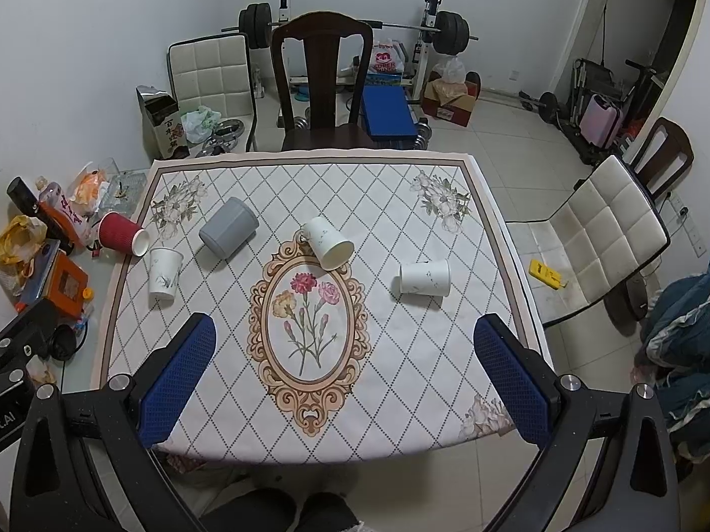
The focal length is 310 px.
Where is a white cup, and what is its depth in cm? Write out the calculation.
Pixel: (331, 247)
Endpoints: (316, 216), (342, 265)
Size in pixels = √((342 - 316)² + (265 - 216)²) = 55 px
Physical size ≈ 10.5 cm
Depth = focal length × physical size / size in pixels = 310 × 10.5 / 55 = 59.2 cm
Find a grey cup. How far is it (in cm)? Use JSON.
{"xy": [234, 222], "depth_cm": 56.5}
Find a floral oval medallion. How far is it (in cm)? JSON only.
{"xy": [309, 340], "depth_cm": 50.9}
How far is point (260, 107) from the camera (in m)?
2.144
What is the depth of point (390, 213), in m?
0.685
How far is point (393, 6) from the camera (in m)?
1.835
